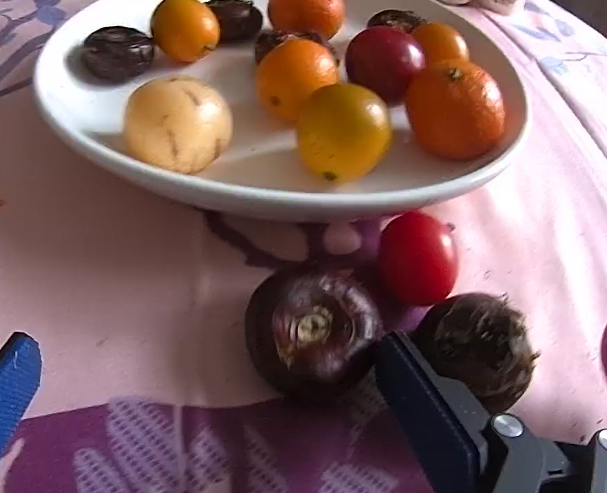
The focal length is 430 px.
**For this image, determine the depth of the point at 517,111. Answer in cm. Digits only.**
18

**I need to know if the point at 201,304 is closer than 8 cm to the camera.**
No.

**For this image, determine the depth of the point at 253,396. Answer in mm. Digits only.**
122

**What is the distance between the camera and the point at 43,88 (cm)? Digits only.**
15

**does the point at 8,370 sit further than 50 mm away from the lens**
Yes.

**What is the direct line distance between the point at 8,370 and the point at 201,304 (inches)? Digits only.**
3

